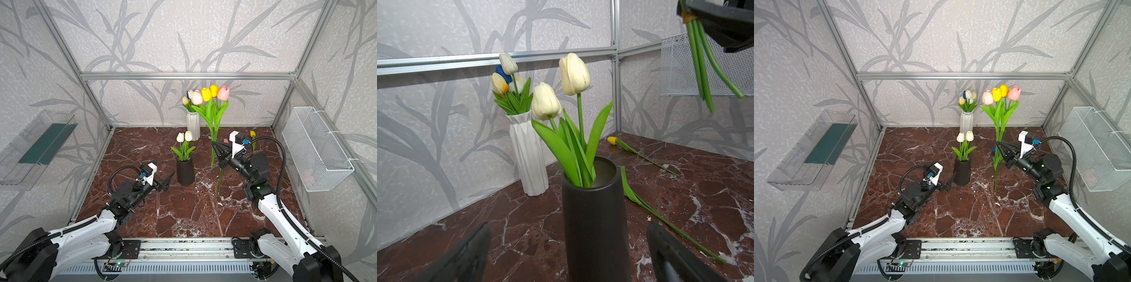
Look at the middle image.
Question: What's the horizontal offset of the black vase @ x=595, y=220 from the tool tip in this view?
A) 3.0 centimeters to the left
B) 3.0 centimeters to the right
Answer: B

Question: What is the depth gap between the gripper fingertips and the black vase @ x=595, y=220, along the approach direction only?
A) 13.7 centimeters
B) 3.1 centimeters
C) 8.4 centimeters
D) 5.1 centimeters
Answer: D

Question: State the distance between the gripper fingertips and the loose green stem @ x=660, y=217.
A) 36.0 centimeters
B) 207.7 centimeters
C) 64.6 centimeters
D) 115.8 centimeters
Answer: A

